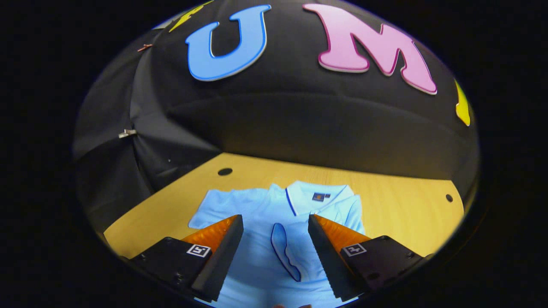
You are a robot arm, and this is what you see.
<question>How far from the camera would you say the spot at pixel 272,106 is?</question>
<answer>343 mm</answer>
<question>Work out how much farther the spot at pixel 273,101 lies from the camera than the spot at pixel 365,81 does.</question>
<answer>119 mm</answer>
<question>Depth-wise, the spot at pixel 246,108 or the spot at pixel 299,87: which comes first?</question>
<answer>the spot at pixel 299,87</answer>
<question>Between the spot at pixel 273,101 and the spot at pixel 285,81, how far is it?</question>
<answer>70 mm</answer>
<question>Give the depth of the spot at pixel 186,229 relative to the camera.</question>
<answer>209 mm</answer>
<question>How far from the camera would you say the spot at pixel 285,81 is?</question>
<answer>286 mm</answer>
